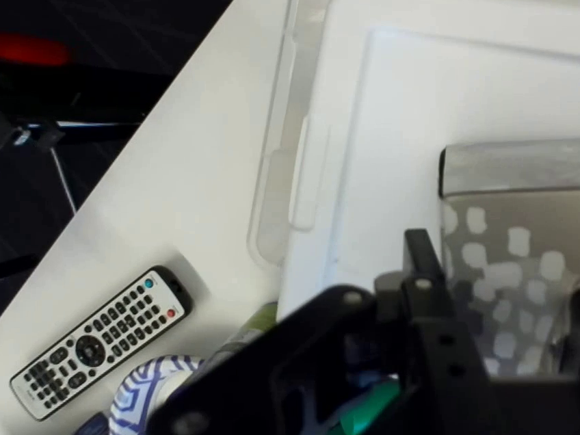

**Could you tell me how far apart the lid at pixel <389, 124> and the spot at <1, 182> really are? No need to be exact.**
61 in.

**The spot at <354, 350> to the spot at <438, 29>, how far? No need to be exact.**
7 in.

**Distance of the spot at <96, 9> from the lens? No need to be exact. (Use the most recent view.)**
54 in.

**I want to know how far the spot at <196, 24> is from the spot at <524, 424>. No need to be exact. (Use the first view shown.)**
53 in.

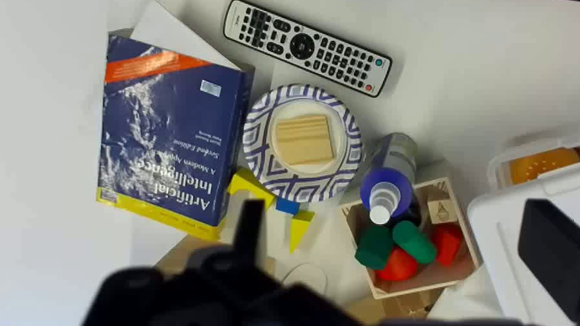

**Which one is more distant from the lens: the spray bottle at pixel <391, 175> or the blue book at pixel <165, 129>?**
The blue book.

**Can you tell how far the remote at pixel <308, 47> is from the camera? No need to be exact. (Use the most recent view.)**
22 in.

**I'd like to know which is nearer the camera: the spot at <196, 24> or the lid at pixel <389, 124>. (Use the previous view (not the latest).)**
The lid at pixel <389, 124>.

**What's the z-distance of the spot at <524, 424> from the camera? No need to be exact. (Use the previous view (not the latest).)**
3 in.

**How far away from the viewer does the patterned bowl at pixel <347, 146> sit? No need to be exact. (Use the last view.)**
22 in.

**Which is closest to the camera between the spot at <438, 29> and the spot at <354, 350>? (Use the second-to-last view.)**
The spot at <354, 350>.

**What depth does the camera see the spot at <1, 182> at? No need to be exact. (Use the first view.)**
60 in.

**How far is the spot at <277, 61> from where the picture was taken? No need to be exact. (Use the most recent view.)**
23 in.

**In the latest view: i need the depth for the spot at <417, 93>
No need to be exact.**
22 in.

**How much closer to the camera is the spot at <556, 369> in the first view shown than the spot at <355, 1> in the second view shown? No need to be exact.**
18 in.

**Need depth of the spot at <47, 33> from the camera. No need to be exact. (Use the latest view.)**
26 in.

